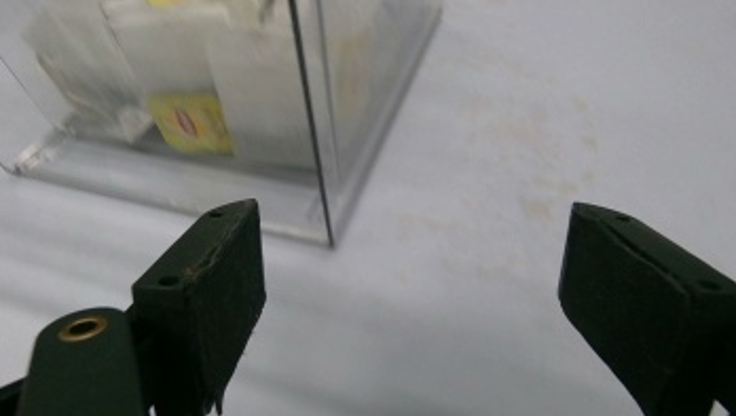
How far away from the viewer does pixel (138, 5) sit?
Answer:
151 millimetres.
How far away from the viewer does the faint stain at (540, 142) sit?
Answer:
201 millimetres.
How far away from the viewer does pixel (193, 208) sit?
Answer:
184 millimetres.
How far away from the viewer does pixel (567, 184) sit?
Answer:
183 millimetres.
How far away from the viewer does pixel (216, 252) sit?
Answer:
80 millimetres.
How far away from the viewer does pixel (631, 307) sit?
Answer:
80 millimetres.
